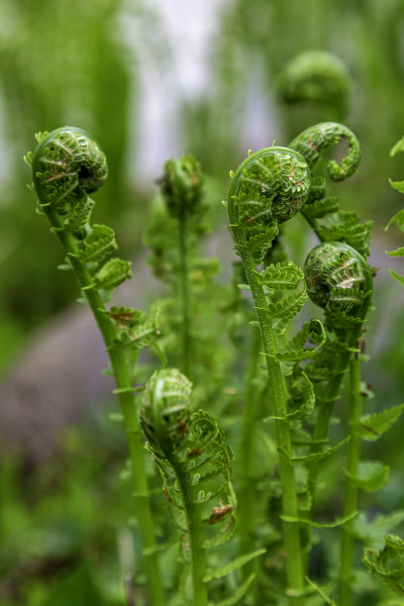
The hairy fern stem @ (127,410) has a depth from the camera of 42.1cm.
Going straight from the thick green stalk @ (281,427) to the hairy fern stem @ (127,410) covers 6.9cm.
